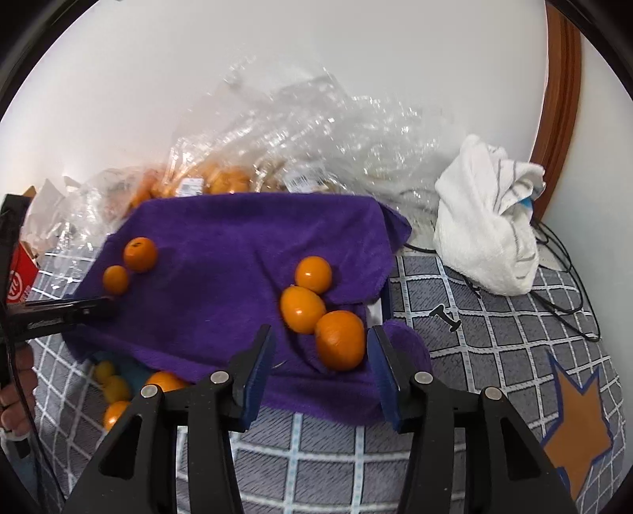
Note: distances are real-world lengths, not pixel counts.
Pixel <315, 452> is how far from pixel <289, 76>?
Around 45.0 centimetres
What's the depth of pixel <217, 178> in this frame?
Around 32.3 centimetres
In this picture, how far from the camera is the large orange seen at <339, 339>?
Around 14.4 centimetres
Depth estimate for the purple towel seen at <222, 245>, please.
Around 25.6 centimetres
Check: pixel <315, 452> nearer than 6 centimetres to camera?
No
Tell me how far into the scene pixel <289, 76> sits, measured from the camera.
Around 28.7 centimetres
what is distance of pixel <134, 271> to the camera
Around 21.8 centimetres
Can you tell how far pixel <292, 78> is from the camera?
Around 29.0 centimetres
